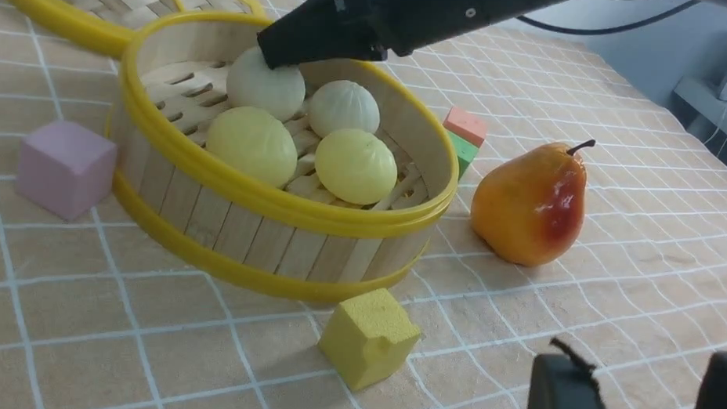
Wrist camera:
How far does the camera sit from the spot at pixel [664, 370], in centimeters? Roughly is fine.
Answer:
Somewhere near 51 cm.
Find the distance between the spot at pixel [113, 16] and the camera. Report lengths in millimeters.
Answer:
That's 531 mm.
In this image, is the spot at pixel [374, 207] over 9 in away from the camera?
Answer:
yes
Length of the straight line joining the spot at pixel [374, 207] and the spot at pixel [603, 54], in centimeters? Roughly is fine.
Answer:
About 86 cm.
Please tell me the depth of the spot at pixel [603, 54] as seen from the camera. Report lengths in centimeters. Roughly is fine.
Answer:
That's 119 cm.
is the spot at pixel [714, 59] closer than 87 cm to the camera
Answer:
no
